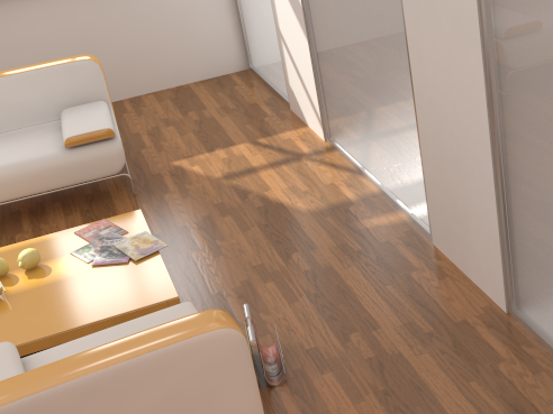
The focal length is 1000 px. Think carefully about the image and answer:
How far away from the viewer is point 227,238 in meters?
4.93

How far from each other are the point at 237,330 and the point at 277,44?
3.79m

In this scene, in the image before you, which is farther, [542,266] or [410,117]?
[410,117]

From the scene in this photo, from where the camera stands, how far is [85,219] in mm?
5449

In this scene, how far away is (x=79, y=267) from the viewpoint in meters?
4.58

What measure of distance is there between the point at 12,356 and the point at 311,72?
283 cm

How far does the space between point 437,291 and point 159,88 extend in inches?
149

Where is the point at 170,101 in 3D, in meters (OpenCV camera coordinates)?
(-0.74, -0.74, 7.08)

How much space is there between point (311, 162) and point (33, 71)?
5.58ft

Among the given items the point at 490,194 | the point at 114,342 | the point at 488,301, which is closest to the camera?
the point at 114,342

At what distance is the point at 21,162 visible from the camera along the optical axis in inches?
213

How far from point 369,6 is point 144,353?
2.26 meters

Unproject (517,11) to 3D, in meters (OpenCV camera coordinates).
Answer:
(0.77, -0.63, 3.12)

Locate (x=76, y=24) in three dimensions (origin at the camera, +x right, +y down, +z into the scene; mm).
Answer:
(-1375, -1271, 7028)

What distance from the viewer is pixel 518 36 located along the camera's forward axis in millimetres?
3165

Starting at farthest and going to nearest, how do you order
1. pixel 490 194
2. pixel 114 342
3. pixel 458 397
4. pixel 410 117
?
pixel 410 117 → pixel 490 194 → pixel 458 397 → pixel 114 342

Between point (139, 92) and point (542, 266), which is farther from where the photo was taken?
point (139, 92)

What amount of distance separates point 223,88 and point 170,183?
1.64 m

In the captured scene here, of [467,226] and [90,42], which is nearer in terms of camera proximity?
[467,226]

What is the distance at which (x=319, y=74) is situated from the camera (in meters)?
5.64

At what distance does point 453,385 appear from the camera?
3519mm

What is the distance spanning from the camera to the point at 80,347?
3.54 m

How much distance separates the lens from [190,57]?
733cm
